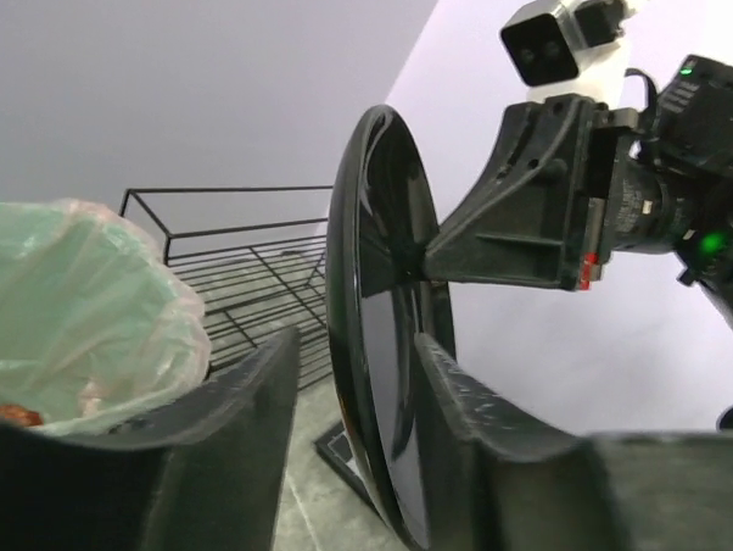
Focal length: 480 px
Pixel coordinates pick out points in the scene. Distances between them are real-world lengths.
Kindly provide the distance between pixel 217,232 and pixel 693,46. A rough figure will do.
Around 77 cm.
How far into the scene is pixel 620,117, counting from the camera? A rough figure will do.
Around 23 cm.
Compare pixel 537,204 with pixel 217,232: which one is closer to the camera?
Pixel 537,204.
